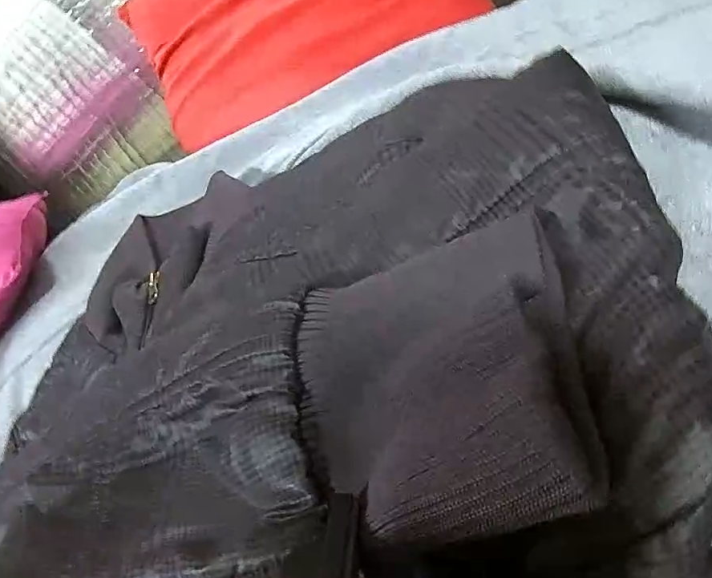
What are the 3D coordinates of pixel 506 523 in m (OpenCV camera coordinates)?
(0.030, 0.045, 0.086)

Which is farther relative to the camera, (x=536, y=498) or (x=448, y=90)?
(x=448, y=90)

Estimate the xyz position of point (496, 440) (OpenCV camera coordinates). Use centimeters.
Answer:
(2.9, 3.1, 9.7)

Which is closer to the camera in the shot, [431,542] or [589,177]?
[431,542]

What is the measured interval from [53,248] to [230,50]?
28.8 centimetres

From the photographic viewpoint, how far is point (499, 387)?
0.342 ft

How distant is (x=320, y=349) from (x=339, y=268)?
0.04 m

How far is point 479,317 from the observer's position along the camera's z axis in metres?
0.12

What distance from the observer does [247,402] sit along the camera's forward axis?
0.16m

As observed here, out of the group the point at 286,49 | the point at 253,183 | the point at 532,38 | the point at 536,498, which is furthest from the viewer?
the point at 286,49

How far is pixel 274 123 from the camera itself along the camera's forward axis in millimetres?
415

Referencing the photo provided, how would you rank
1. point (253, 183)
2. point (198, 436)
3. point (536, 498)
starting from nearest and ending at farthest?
point (536, 498)
point (198, 436)
point (253, 183)

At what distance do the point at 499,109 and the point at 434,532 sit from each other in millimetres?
156

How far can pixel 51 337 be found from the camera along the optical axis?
1.268ft

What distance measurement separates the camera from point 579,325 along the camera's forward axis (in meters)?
0.11

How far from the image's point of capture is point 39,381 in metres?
0.36

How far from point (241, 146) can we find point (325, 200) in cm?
22.7

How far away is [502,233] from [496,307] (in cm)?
2.9

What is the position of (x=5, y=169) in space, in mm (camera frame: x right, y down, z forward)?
(-639, -250, 730)

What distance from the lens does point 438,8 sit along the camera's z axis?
1.479 feet

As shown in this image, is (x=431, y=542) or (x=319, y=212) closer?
(x=431, y=542)

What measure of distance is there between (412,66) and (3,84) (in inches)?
28.35

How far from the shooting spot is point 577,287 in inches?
4.60
